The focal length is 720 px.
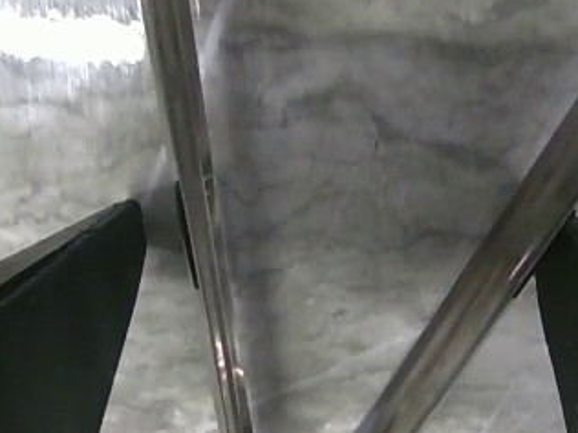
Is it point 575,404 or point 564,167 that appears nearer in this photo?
point 575,404

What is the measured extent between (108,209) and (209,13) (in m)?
0.044

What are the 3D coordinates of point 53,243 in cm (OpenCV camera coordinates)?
(-3.8, 0.4, 12.4)

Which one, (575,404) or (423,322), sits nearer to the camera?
(575,404)

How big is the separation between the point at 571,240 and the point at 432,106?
36 mm

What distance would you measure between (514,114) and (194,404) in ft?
0.343

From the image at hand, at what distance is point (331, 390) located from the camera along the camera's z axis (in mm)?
177

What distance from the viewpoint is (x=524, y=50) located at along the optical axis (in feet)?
0.420

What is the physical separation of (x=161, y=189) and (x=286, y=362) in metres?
0.052

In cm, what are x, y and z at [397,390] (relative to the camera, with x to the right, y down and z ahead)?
(2.6, 4.1, 17.5)

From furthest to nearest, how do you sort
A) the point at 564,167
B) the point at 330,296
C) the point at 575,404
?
the point at 330,296 → the point at 564,167 → the point at 575,404

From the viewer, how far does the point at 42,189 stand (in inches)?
6.09

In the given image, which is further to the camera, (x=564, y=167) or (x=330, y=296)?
(x=330, y=296)

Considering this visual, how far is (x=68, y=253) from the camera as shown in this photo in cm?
12.0

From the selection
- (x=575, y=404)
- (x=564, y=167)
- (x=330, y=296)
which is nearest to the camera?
(x=575, y=404)

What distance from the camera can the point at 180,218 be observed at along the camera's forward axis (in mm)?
155

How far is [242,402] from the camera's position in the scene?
18.2cm

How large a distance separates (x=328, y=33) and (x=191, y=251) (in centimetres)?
5.7

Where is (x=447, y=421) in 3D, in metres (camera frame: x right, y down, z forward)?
(0.039, 0.050, 0.180)

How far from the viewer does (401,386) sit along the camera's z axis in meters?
0.175

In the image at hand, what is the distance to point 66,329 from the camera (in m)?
0.120

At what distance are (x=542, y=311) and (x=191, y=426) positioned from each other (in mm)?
93

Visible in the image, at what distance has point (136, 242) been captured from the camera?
0.151 m
